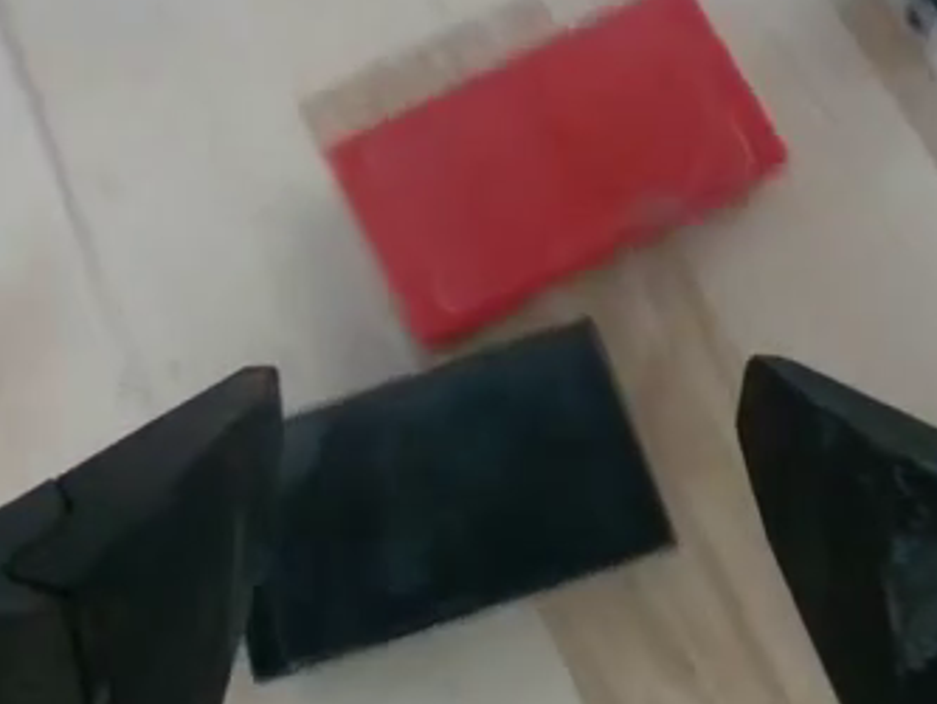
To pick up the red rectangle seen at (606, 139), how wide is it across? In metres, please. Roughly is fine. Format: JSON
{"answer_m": 0.03}
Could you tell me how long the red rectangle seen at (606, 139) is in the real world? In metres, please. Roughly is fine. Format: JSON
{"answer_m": 0.06}
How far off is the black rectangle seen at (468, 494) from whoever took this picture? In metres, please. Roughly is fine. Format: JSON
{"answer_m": 0.13}
